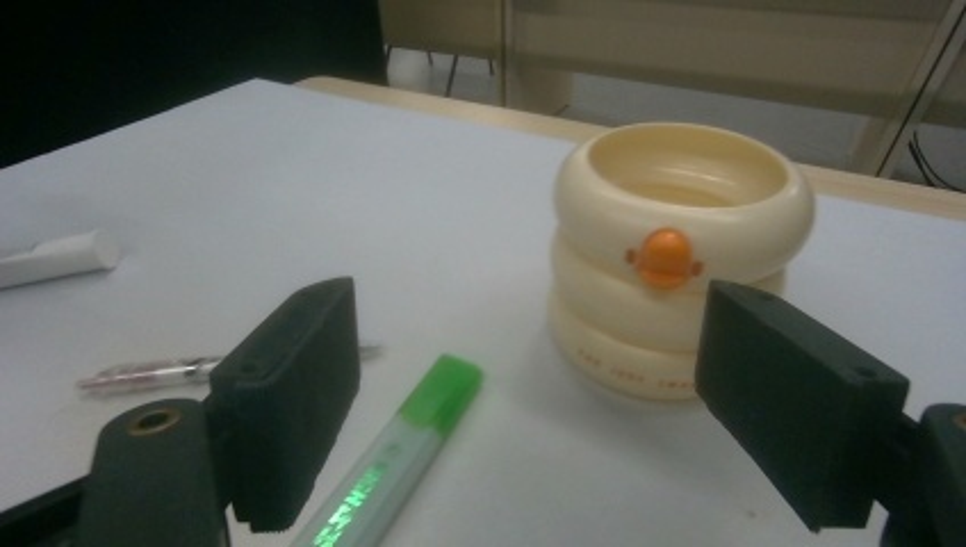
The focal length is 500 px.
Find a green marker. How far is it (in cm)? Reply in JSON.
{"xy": [354, 518], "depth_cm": 17.8}
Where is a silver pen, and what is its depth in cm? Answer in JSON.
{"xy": [133, 377], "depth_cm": 24.1}
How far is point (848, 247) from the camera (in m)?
0.32
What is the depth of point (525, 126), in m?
0.54
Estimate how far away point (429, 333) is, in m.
0.27
